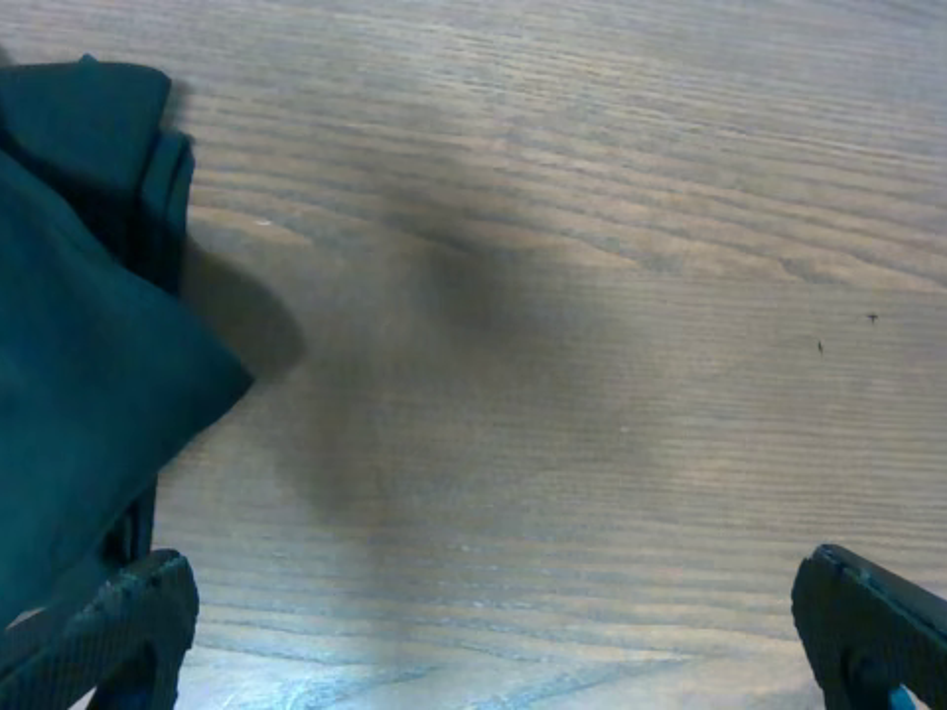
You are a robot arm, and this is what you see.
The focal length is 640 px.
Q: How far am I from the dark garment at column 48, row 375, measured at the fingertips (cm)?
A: around 16.0 cm
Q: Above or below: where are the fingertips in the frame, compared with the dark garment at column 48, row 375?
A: below
